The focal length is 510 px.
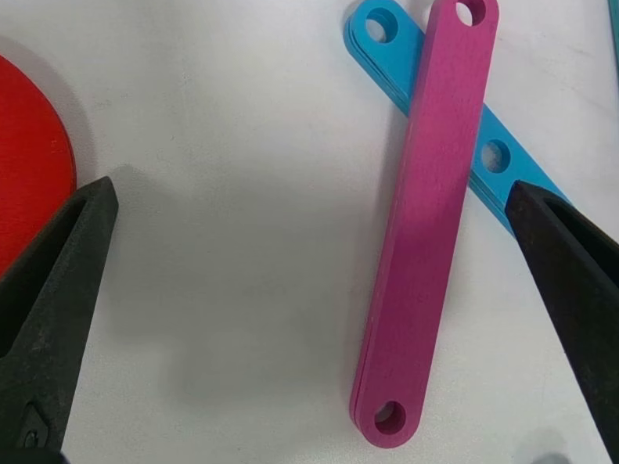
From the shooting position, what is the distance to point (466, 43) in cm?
14.3

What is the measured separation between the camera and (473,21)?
0.151m

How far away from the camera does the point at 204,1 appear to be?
0.439 feet

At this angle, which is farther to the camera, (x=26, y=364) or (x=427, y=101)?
(x=427, y=101)

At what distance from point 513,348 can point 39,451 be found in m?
0.139

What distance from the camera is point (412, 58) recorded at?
0.477ft

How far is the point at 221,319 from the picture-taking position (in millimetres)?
132

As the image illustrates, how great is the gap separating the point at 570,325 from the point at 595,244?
0.016m

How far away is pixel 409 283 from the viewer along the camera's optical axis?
0.141 metres

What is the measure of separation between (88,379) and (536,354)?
13.2 cm

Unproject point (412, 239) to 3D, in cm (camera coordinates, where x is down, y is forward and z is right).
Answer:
(0.2, 14.1, 2.8)

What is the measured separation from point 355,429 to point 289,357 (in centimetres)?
2.8

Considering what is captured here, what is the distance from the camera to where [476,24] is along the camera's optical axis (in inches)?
5.68

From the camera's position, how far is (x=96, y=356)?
12.2 cm

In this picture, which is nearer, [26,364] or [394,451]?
[26,364]

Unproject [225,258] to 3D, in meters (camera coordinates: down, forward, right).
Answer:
(0.007, 0.133, -0.022)

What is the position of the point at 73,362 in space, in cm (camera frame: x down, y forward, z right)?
(2.4, 8.9, -4.3)

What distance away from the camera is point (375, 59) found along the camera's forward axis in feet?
0.466

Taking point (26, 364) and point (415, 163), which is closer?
point (26, 364)

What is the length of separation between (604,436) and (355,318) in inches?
2.60

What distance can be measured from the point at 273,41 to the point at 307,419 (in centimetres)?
10.5
